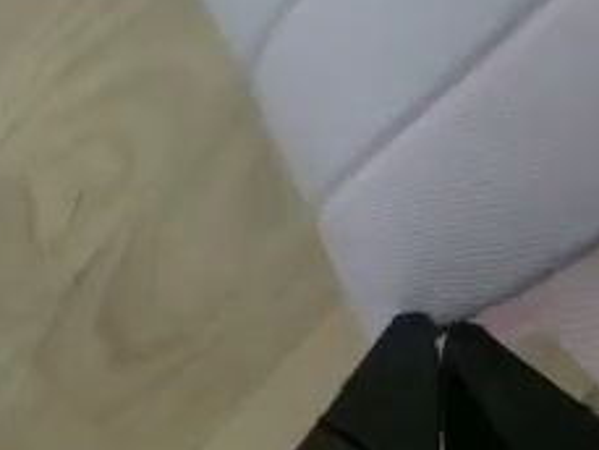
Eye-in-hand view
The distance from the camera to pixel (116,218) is 7 in.
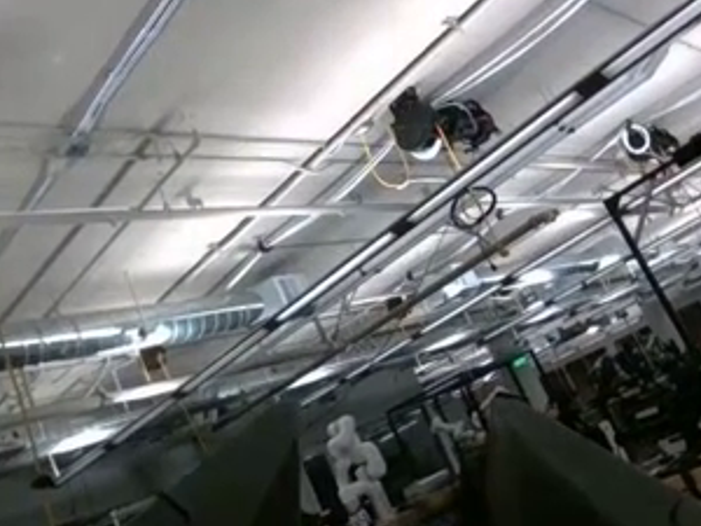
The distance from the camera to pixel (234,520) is 3 in.
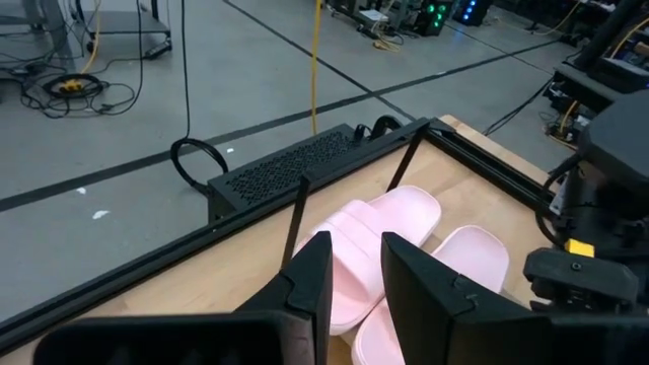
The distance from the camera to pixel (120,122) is 74 in.
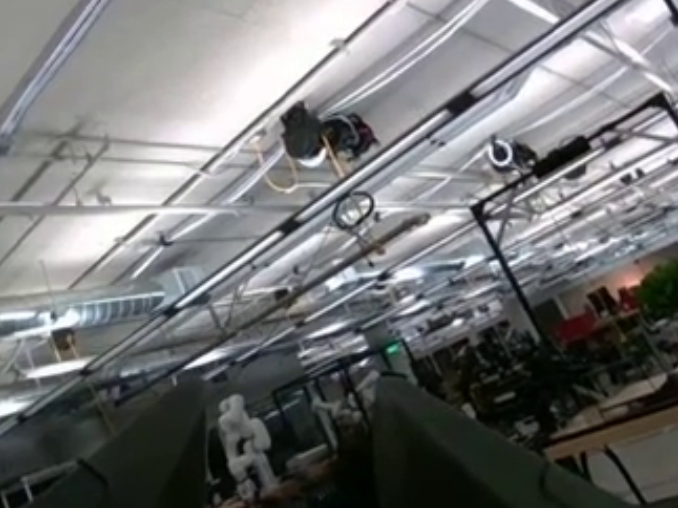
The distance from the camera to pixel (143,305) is 202 in.
